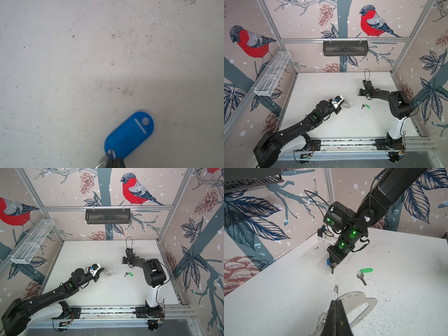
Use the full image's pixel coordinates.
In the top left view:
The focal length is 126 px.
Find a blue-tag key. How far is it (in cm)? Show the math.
Pixel: (129, 135)
Edges: (106, 155), (150, 116)
Apparent size = √((150 - 106)² + (155 - 116)²) = 59 px
Physical size ≈ 5.0 cm
Distance = focal length · physical size / apparent size = 126 · 5.0 / 59 = 10.7 cm
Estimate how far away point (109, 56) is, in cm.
12.7
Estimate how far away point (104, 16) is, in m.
0.136
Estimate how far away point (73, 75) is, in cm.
13.0
